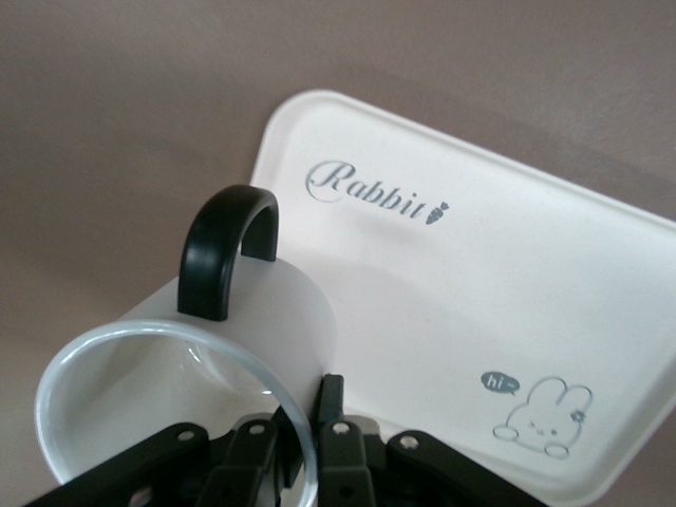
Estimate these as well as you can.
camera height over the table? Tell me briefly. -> The camera is at 25.1 cm.
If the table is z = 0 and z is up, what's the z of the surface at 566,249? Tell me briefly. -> It's 0.0 cm up.
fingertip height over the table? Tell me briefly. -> I'd estimate 11.6 cm.
